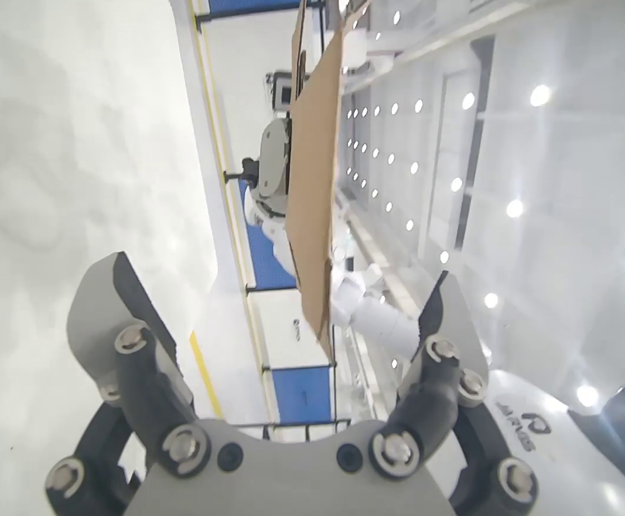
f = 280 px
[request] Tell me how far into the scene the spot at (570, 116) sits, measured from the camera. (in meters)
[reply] Looks like 3.212 meters.
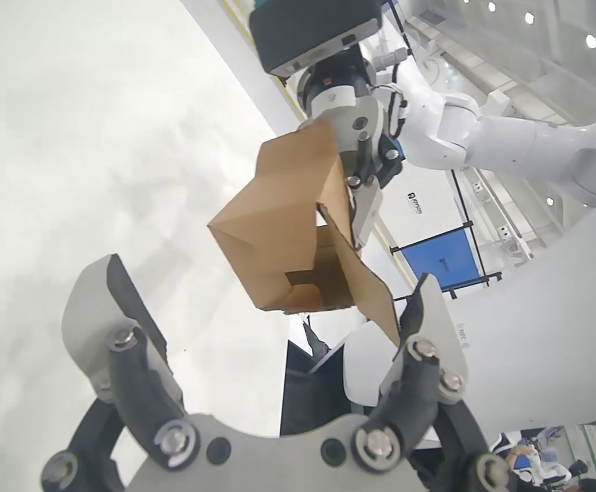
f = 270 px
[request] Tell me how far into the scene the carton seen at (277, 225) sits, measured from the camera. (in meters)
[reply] Looks like 0.157 meters.
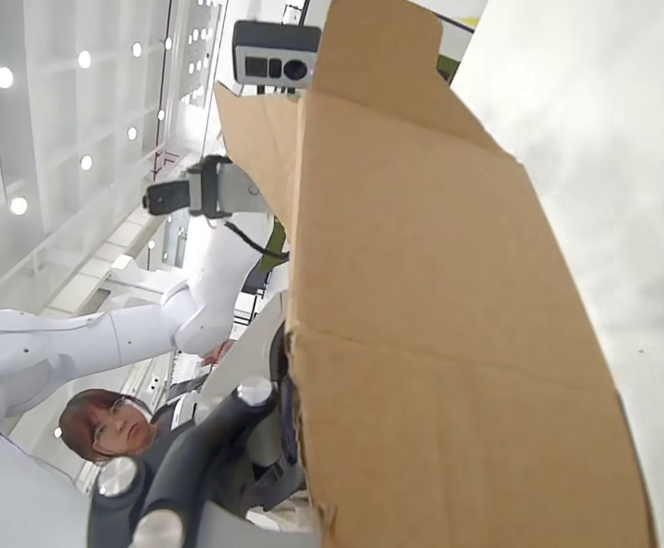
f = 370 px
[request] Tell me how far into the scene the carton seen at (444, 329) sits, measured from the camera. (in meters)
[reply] Looks like 0.074 meters.
